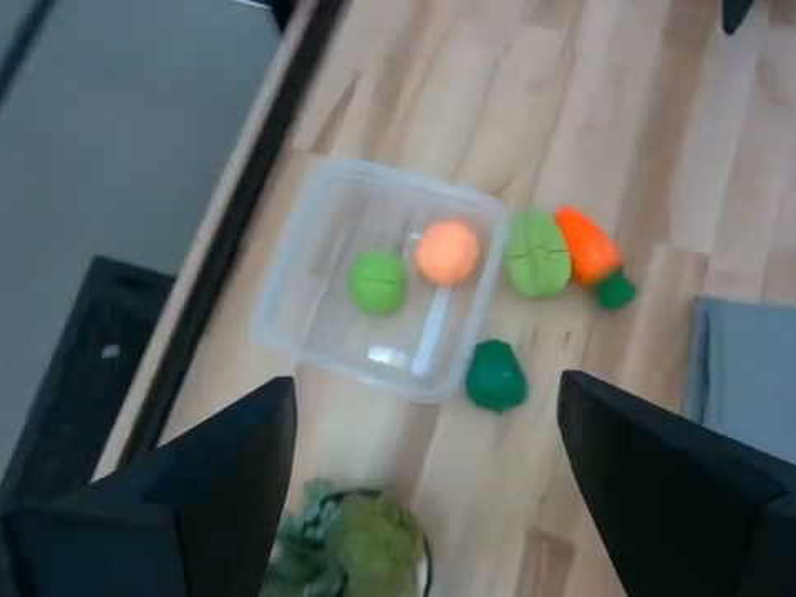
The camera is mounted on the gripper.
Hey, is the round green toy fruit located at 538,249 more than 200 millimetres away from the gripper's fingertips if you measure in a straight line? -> Yes.
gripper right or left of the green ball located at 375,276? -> right
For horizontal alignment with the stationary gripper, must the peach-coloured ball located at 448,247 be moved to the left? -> Yes.
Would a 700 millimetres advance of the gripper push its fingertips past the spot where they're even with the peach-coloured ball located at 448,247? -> Yes.
